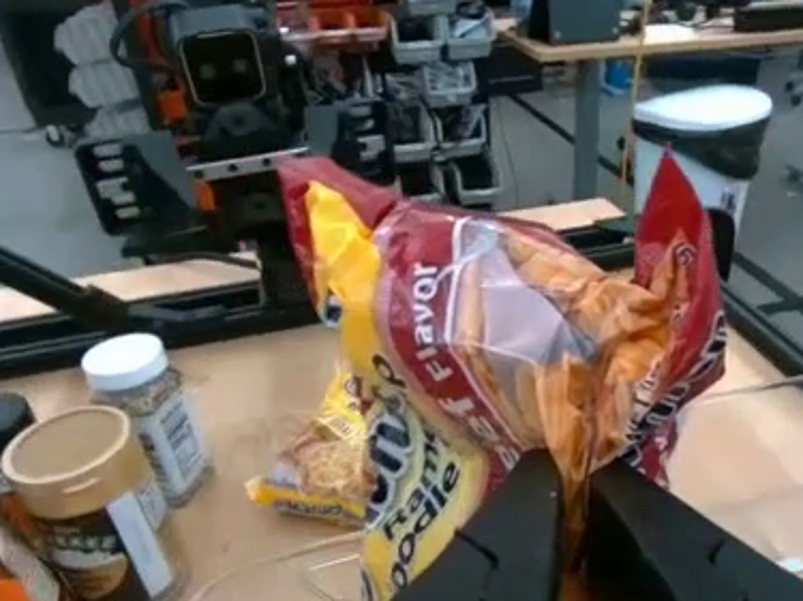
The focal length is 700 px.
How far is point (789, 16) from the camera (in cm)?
238.6
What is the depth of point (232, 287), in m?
0.670
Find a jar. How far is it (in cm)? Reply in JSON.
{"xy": [133, 377], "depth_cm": 41.2}
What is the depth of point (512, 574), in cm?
6.6
